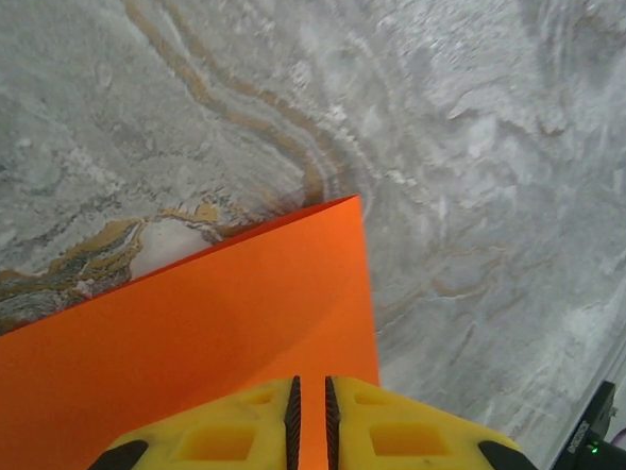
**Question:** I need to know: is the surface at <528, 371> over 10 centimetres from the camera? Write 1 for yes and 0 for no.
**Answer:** 1

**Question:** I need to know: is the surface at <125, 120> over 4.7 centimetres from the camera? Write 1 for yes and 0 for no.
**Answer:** 1

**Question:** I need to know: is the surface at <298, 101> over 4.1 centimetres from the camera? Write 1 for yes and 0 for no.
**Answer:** 1

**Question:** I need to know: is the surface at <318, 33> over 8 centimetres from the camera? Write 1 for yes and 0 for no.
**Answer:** 1

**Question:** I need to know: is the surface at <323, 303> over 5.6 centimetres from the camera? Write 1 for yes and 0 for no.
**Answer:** 1

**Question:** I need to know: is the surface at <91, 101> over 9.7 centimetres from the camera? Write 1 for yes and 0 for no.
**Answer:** 0

